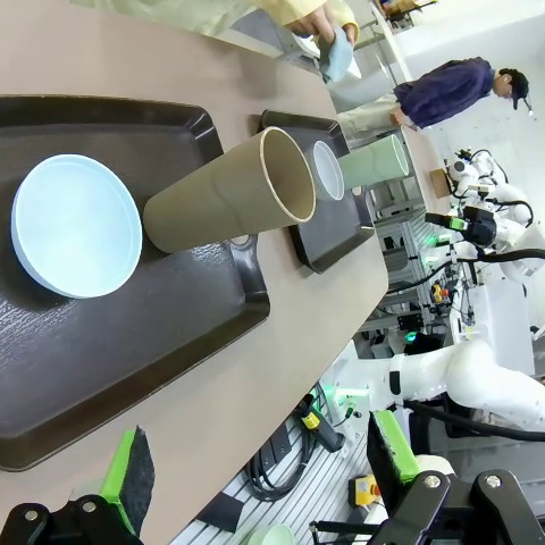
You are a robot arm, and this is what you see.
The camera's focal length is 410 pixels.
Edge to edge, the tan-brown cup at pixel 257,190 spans 7 cm.
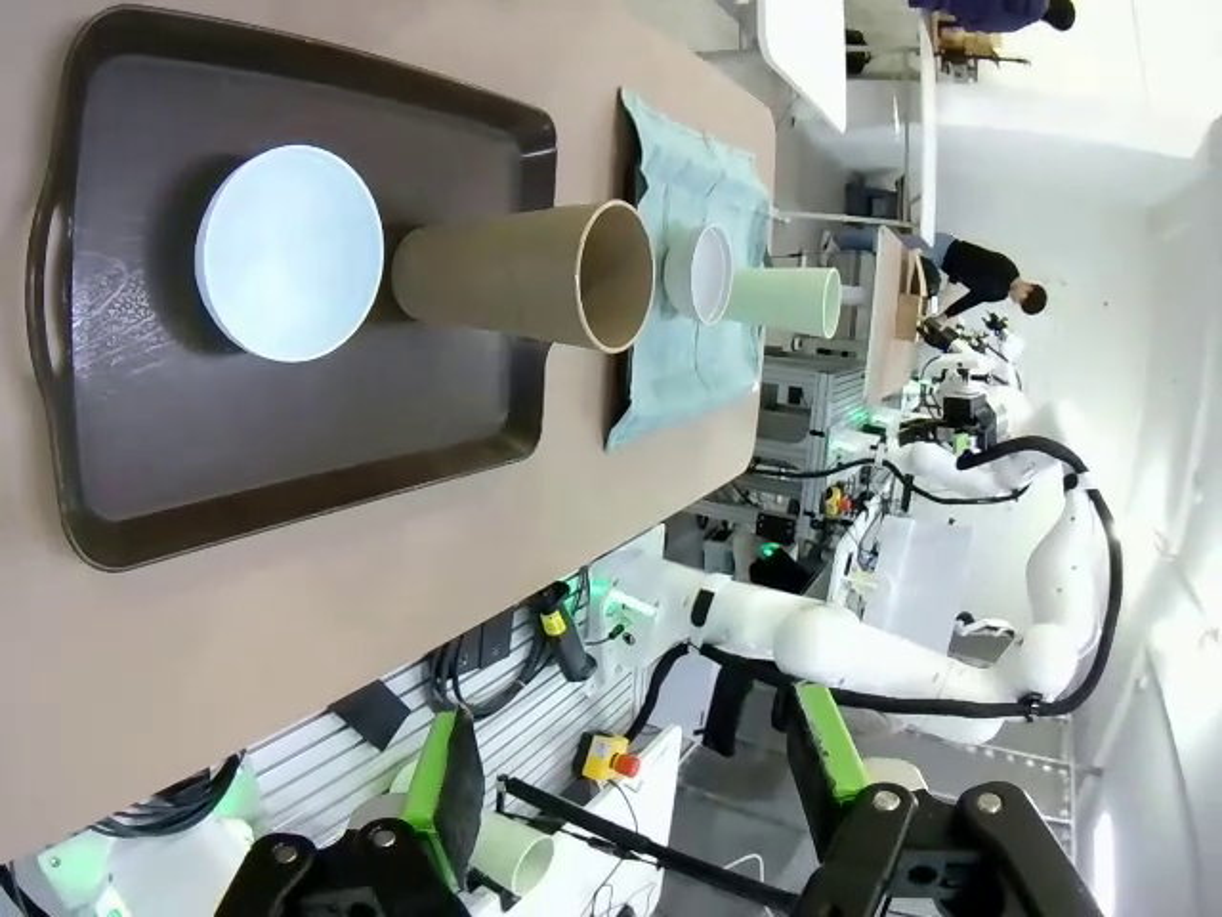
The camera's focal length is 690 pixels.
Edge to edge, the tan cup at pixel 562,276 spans 7 cm.
